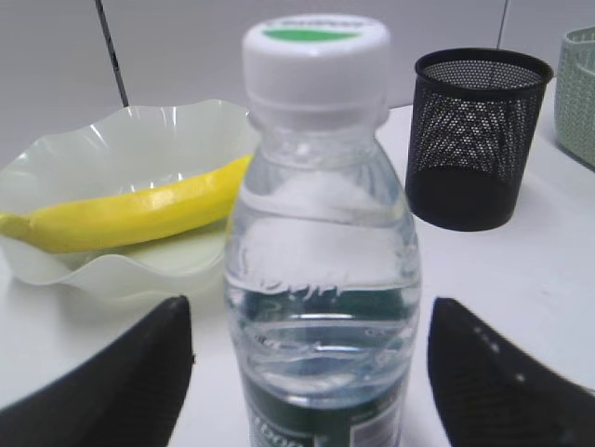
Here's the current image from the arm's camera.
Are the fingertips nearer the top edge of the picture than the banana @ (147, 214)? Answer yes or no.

No.

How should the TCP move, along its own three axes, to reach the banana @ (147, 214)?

The gripper should go 10.1 cm to the left, 3.9 cm down and 17.3 cm forward.

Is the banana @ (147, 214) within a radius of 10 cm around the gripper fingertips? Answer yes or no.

No

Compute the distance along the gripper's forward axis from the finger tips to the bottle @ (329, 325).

The bottle @ (329, 325) is 0.7 cm ahead.

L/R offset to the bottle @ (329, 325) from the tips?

My estimate is 0.7 cm to the right.

